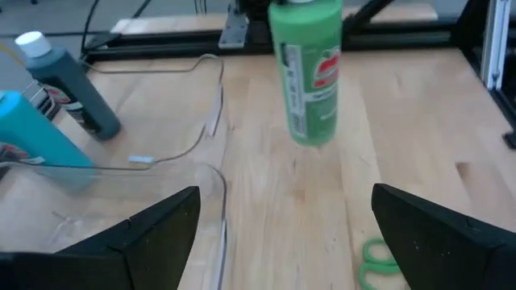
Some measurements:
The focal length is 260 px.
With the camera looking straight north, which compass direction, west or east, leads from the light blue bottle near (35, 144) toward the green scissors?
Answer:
east
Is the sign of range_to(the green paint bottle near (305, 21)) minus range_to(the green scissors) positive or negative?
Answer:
negative
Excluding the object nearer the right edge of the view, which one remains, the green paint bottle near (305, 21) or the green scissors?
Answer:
the green paint bottle
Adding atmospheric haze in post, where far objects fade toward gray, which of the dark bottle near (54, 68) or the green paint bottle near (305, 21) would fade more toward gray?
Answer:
the dark bottle
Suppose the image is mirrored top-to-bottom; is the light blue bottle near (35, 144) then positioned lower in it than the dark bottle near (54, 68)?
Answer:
no
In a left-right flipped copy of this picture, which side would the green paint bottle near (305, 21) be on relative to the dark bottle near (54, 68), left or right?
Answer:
left
